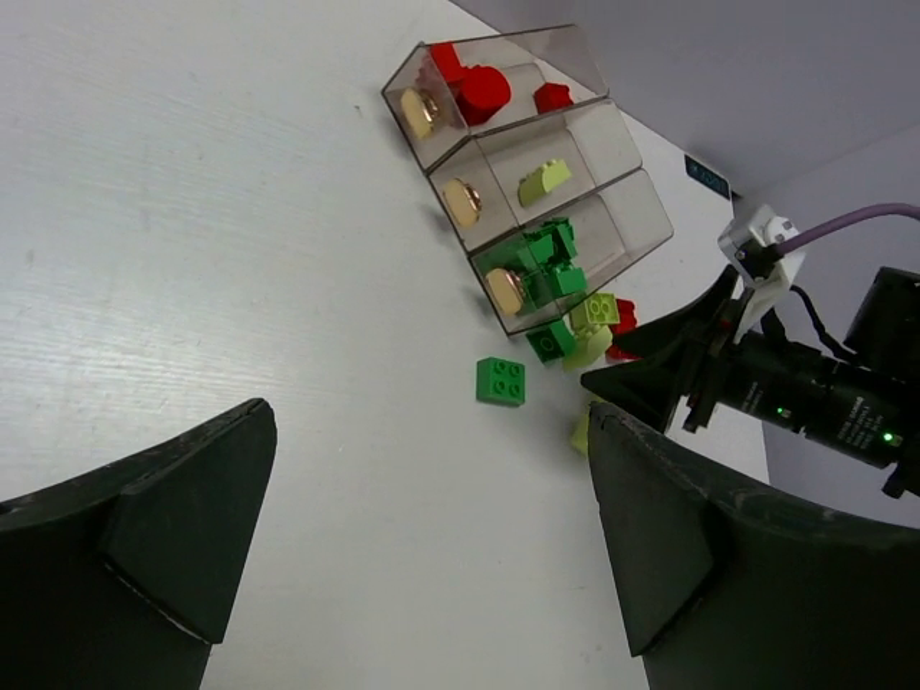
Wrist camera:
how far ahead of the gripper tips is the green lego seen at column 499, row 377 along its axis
19.3 cm
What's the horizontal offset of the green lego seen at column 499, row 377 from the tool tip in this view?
4.5 cm right
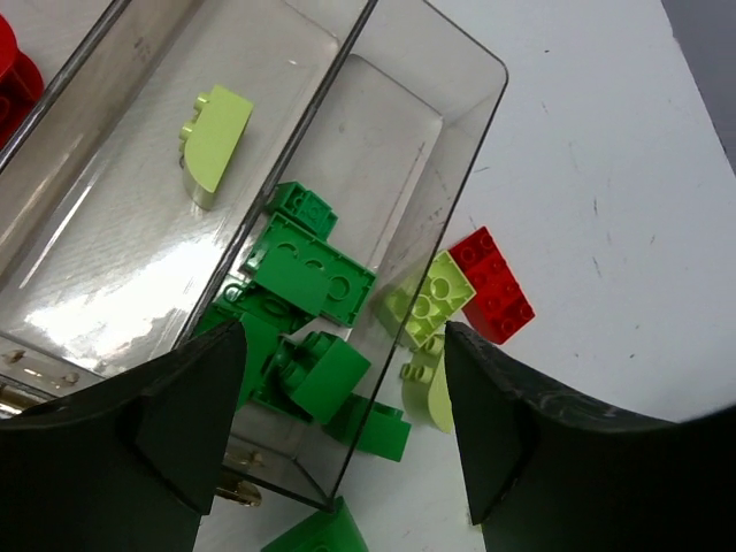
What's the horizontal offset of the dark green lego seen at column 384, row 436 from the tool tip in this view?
1.8 cm right
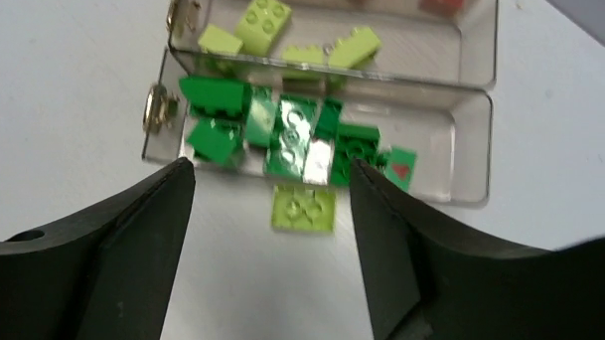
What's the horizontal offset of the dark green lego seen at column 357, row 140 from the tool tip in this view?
5.7 cm right
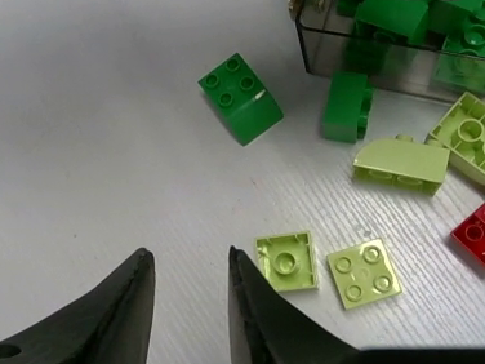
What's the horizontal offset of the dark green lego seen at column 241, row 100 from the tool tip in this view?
2.4 cm right
